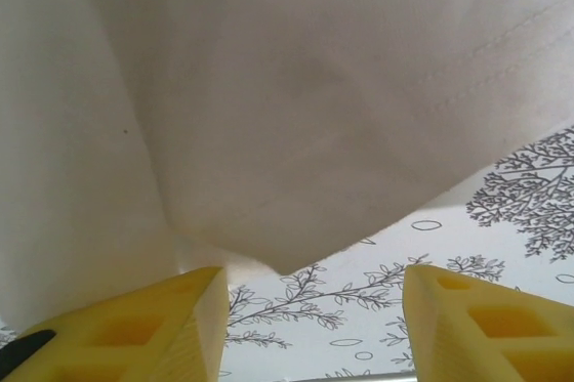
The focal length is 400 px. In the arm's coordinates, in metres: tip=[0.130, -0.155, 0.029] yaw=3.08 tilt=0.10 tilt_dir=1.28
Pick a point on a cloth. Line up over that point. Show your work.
Cloth: pixel (238, 79)
Going straight down, the gripper lands at: (317, 239)
Error right in the image ≈ -0.018 m
Error up in the image ≈ 0.043 m
Image right, in the arm's axes = (cos(yaw), sin(yaw)) = (cos(3.08), sin(3.08)) = (-0.998, 0.062)
Image up, in the arm's axes = (-sin(yaw), cos(yaw)) = (-0.062, -0.998)
Move = error right · image right + error up · image up = -0.018 · (-0.998, 0.062) + 0.043 · (-0.062, -0.998) = (0.015, -0.044) m
New position = tip + move = (0.130, -0.155) + (0.015, -0.044) = (0.145, -0.199) m
Distance to move = √(0.015² + (-0.044)²) = 0.046 m
Lined up to begin with (within 0.02 m)? 0.046 ≥ 0.02, so no
